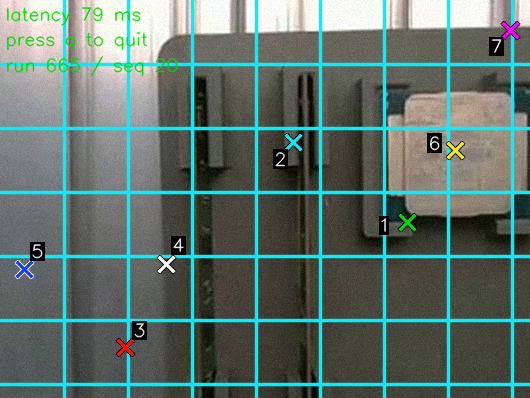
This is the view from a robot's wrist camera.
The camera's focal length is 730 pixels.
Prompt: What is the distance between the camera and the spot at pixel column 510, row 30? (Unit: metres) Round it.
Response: approximately 0.27 metres

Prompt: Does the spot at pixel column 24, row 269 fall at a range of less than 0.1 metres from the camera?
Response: no

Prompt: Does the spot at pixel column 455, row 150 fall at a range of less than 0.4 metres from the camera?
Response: yes

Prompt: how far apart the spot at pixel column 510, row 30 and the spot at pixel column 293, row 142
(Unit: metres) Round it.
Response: approximately 0.09 metres

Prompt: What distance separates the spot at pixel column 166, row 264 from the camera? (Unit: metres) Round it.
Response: approximately 0.27 metres

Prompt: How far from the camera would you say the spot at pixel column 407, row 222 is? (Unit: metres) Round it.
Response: approximately 0.26 metres

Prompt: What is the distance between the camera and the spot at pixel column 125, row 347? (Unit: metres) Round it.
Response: approximately 0.28 metres

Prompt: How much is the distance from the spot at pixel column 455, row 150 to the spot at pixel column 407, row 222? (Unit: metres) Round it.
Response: approximately 0.03 metres

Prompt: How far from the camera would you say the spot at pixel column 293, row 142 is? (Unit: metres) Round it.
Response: approximately 0.25 metres

